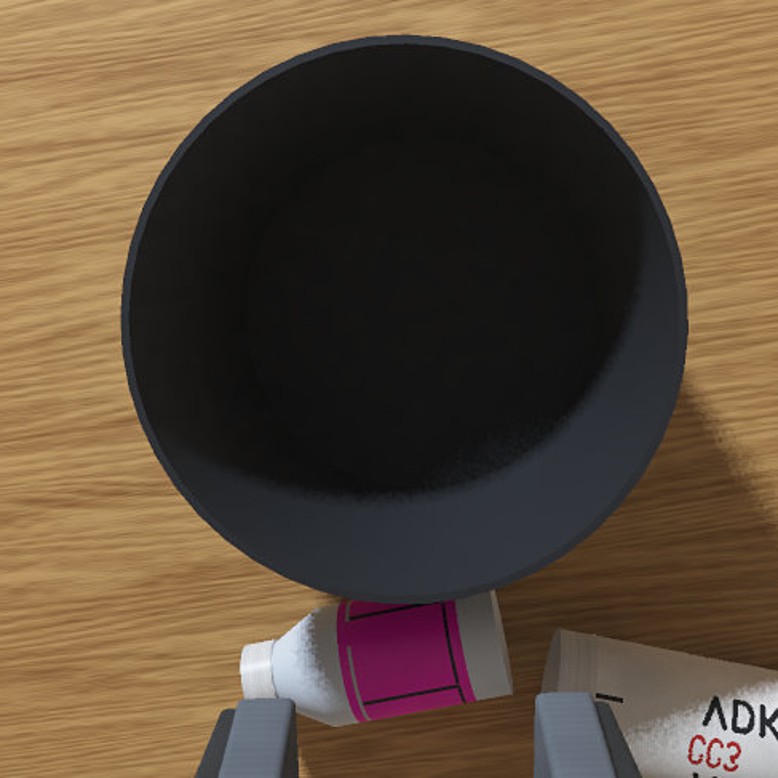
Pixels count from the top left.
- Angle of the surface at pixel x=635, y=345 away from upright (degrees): 11
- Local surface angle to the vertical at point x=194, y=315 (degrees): 11
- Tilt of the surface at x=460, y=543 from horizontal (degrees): 80
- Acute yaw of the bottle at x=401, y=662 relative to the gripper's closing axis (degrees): 11
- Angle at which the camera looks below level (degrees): 82
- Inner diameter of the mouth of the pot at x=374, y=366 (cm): 18.8
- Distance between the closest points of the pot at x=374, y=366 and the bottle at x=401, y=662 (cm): 2.9
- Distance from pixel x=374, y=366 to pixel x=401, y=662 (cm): 12.5
